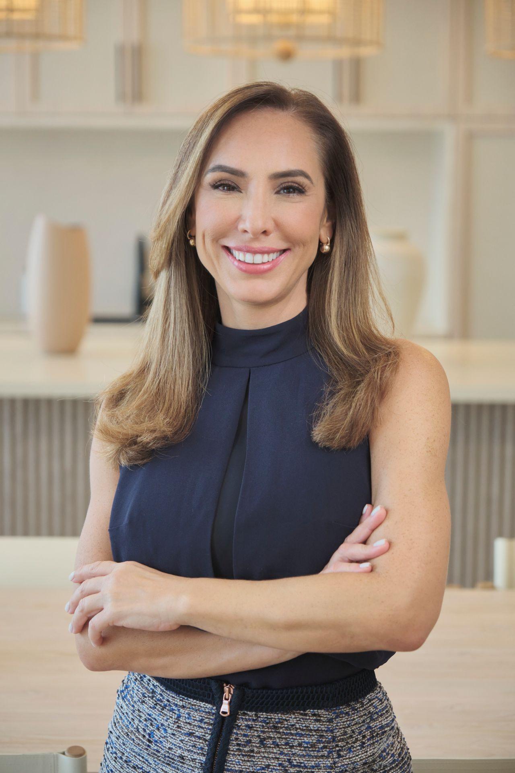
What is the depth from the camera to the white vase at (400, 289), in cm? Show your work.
Opposite edges: (386, 230), (409, 337)
True size across the view ≈ 34.2 cm
Apparent size = √((409 − 386)² + (337 − 230)²) = 109 px
Focal length ≈ 900 px
Distance from the camera = focal length × true size / apparent size = 900 × 34.2 / 109 = 282.4 cm
